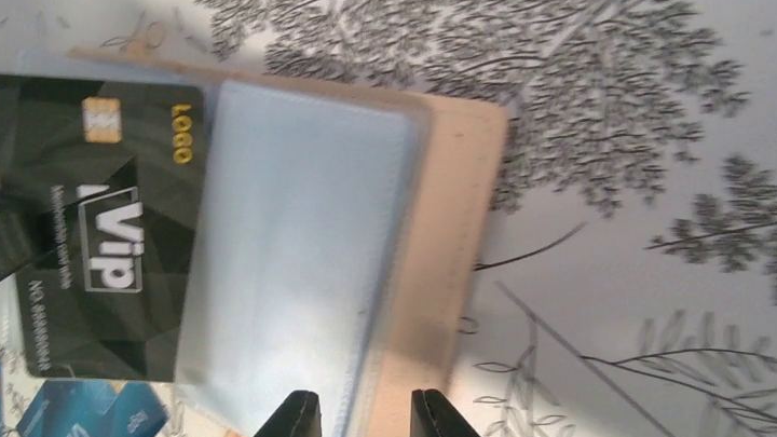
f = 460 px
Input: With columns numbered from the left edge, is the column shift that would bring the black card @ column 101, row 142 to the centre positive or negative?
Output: Positive.
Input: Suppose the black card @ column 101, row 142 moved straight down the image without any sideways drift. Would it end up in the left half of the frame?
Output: Yes.
